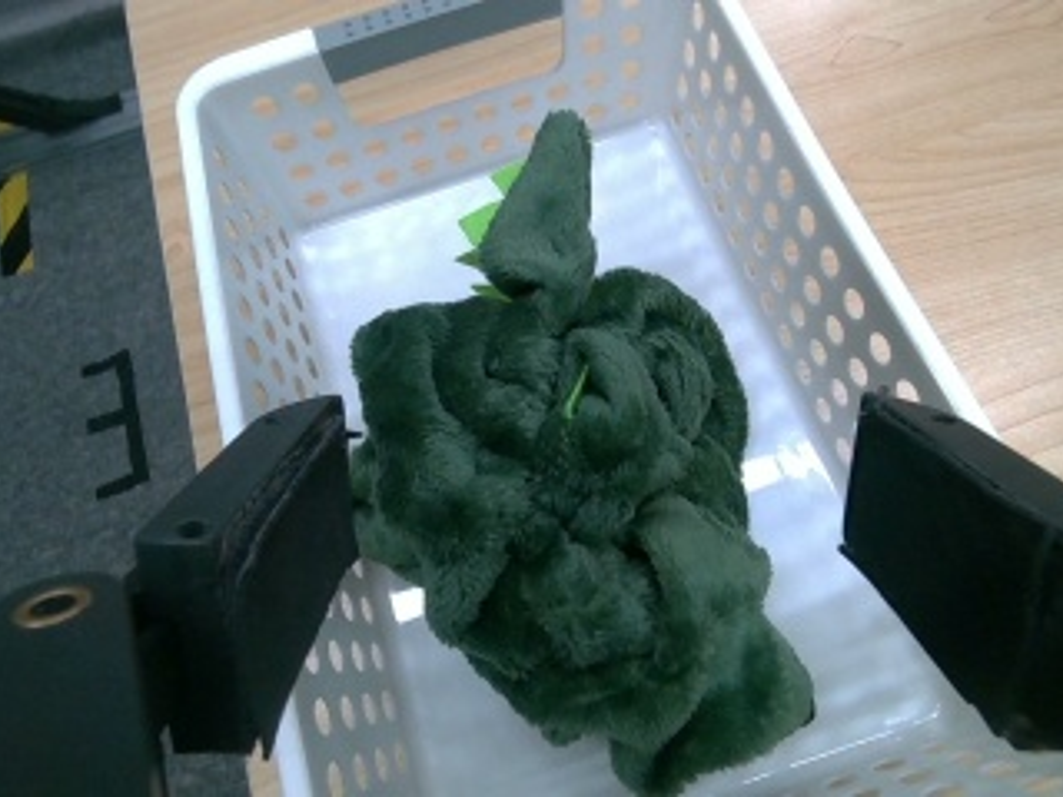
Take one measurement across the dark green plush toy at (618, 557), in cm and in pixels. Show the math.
Actual size ≈ 13.5 cm
Edge pixels: (451, 302), (749, 757)
Size in pixels = sqrt((749 - 451)^2 + (757 - 302)^2) = 544 px
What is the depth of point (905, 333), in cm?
17.6
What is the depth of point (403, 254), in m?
0.279
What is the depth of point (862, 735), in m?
0.208
